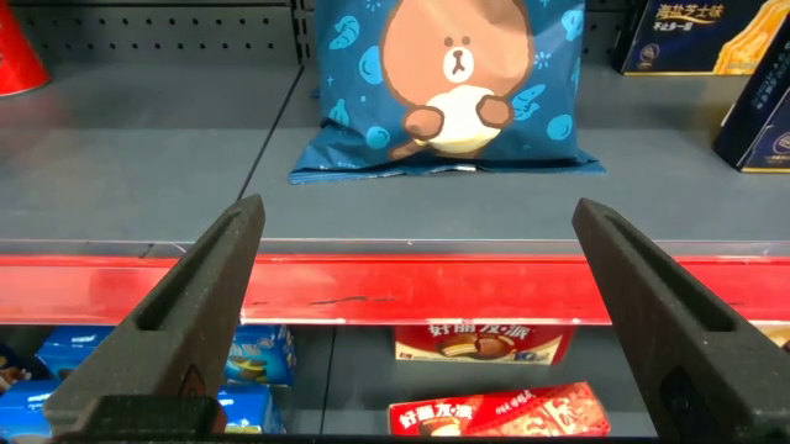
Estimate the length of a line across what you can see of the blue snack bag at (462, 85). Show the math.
Real span ≈ 17.3 cm
Edge pixels: (319, 91), (578, 81)
Span in pixels = √((578 - 319)² + (91 - 81)²) = 259 px
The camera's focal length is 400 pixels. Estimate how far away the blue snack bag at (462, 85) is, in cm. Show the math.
Distance from the camera = focal length · real span / span in pixels = 400 · 17.3 / 259 = 26.7 cm
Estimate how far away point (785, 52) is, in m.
0.252
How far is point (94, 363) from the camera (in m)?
0.067
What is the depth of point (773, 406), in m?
0.062
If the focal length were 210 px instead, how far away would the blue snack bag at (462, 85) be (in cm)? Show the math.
Distance from the camera = focal length · real span / span in pixels = 210 · 17.3 / 259 = 14.0 cm
